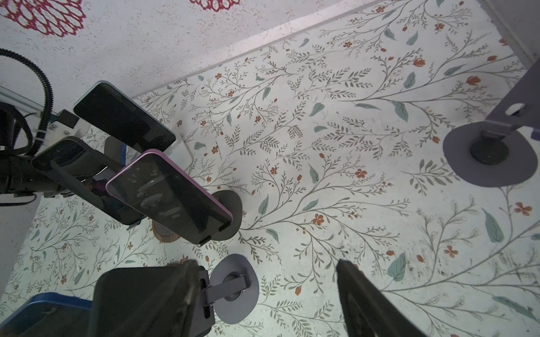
### Do you know how wide the edge-on black phone at [105, 108] is? [centimetres] Reply in plain English.
Just about 7.1 cm.

### So how far is the edge-on black phone at [105, 108] from the grey stand at [490, 155]? [centimetres] Reply in plain English.
Just about 55.3 cm.

